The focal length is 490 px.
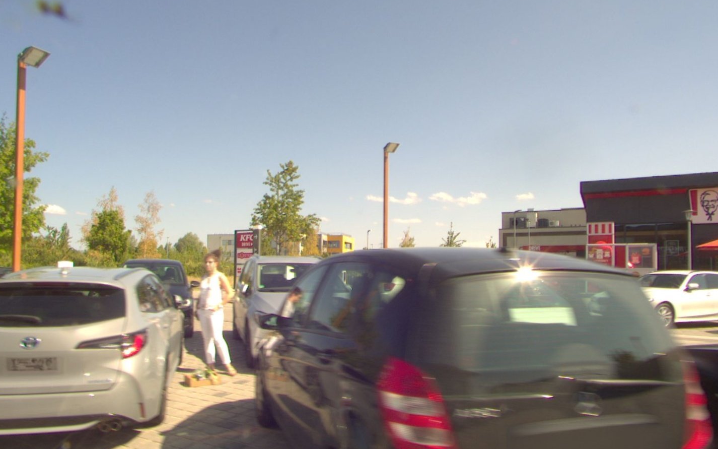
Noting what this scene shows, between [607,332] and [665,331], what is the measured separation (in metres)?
0.43

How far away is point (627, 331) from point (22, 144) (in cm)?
1247

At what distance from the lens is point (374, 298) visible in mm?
2550

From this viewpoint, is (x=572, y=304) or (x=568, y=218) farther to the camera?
(x=568, y=218)

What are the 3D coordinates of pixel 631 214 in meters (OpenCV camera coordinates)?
(16.64, -0.51, 32.02)

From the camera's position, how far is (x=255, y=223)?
2244cm

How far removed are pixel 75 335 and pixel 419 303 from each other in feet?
9.09

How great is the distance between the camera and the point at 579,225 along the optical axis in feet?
223

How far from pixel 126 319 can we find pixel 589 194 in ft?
110

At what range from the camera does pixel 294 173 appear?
75.5ft

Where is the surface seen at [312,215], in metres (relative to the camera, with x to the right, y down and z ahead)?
(-2.15, -0.36, 22.54)

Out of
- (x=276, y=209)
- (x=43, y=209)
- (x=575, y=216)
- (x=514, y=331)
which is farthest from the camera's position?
(x=575, y=216)

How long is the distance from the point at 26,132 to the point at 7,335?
9537mm

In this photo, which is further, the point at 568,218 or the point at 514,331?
the point at 568,218

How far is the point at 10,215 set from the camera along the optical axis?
10.7m

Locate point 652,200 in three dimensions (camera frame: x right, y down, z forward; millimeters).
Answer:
(17668, -1319, 31637)

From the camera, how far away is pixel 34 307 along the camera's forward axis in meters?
3.72

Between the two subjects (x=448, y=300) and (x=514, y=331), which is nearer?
(x=448, y=300)

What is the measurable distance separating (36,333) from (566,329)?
3.66 meters

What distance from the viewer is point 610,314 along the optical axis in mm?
2613

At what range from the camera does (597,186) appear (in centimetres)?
3167

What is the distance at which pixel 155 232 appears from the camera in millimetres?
49863

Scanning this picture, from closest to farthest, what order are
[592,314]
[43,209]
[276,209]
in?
1. [592,314]
2. [43,209]
3. [276,209]
